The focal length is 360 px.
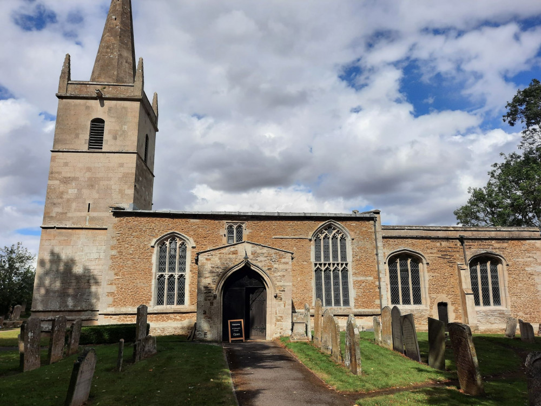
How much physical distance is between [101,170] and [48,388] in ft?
48.1

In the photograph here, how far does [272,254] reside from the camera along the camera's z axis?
1602cm

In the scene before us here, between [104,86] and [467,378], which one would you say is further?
[104,86]

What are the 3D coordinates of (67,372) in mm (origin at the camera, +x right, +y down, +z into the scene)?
(-5613, 4671, 9812)

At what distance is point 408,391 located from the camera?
26.8 ft

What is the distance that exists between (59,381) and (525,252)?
2225cm

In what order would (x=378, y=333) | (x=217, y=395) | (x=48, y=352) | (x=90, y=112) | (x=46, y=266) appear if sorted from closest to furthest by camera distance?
(x=217, y=395), (x=48, y=352), (x=378, y=333), (x=46, y=266), (x=90, y=112)

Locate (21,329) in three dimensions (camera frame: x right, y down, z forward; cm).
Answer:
(-845, 431, 1208)

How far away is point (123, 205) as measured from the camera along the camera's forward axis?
19906 millimetres

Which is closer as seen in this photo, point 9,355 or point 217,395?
point 217,395

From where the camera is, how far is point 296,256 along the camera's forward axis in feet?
60.0

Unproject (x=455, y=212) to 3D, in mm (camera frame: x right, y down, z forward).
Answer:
(18355, 941, 35281)

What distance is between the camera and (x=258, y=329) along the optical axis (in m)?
17.1

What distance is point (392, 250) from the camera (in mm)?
19031

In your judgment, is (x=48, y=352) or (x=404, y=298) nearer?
(x=48, y=352)

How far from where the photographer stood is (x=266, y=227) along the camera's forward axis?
1856cm

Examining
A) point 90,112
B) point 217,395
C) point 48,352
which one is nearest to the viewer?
point 217,395

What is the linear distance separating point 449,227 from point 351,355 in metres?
12.8

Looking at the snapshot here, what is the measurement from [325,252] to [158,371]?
11067mm

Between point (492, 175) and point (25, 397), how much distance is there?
36.3 meters

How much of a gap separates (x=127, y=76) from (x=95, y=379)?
64.4 ft

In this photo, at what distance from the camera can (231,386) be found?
8.26 metres

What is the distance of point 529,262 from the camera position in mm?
19562
